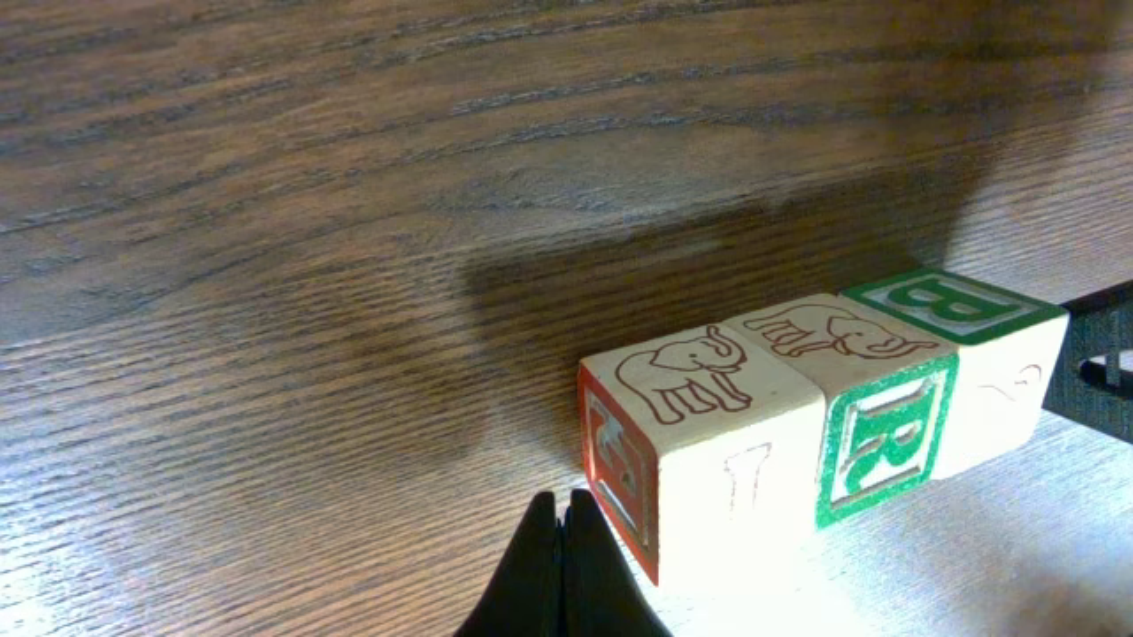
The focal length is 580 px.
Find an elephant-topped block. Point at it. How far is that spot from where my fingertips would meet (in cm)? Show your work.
Where the fingertips would meet: at (562, 522), depth ≈ 9.5 cm
Elephant-topped block: at (710, 441), depth ≈ 8.3 cm
Forward = object depth - fingertip depth = 8.3 - 9.5 = -1.2 cm
Right of the fingertips ≈ 2.2 cm
Down from the fingertips ≈ -1.6 cm
Total distance = √(forward² + right² + down²) = √((-1.2)² + 2.2² + (-1.6)²) = 3.0 cm
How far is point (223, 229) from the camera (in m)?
0.077
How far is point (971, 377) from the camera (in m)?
0.102
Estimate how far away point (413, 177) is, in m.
0.084
